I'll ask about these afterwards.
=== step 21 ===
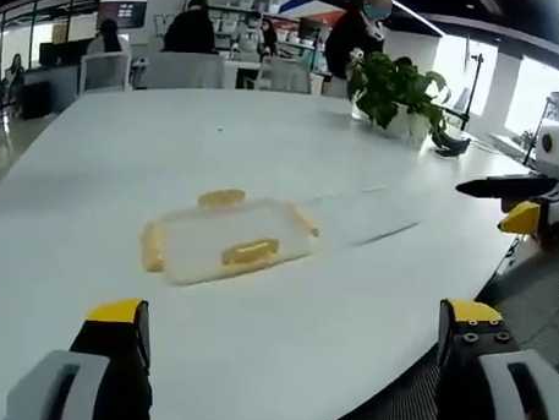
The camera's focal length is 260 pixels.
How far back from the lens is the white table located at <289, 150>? ~55.4 cm
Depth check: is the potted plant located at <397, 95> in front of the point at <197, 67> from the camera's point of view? yes
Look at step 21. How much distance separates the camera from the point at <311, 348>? ~19.6 cm
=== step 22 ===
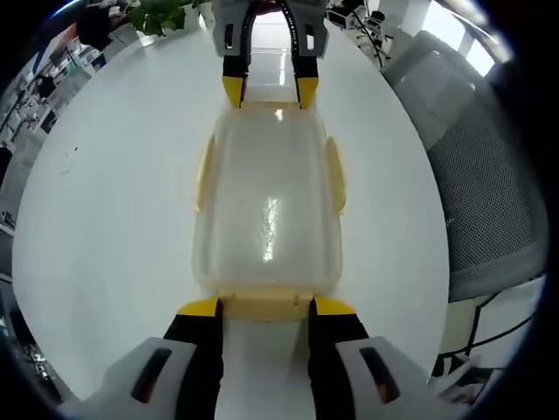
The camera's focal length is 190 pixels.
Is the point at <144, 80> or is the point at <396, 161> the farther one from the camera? the point at <144, 80>
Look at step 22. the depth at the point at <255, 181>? ~14.7 cm
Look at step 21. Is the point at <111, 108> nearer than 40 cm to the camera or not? no
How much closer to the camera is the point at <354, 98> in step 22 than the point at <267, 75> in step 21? 249.1 cm
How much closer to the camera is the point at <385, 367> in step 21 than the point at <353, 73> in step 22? 5.5 cm
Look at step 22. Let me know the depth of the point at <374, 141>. ~17.8 cm
